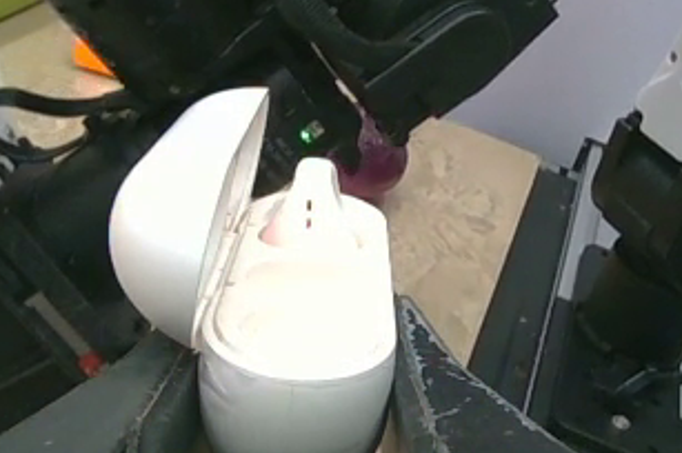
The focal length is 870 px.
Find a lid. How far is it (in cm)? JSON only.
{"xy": [183, 198], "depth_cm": 11.1}
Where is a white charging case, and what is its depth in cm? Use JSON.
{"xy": [281, 307], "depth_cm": 10.8}
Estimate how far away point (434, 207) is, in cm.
63.7
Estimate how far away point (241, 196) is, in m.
0.124
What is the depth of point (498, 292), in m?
0.568
